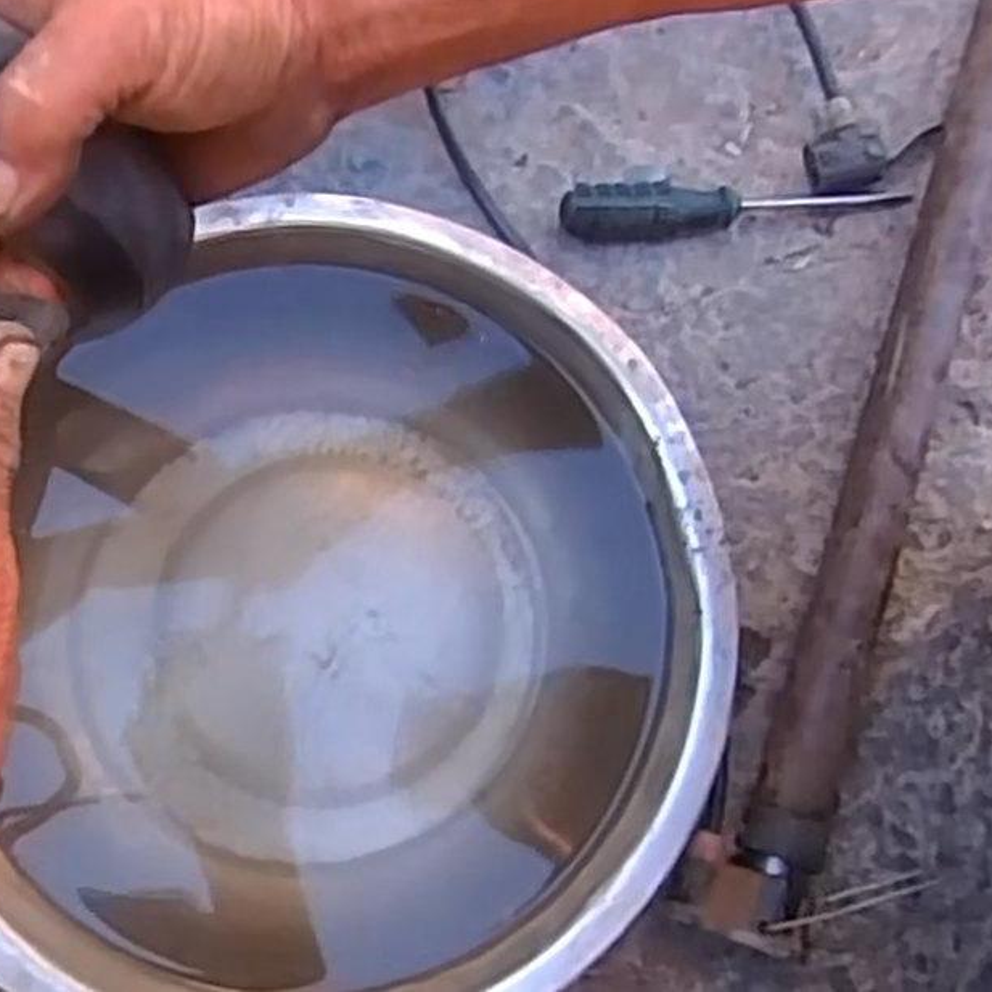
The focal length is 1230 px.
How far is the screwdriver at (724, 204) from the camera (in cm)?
66.5
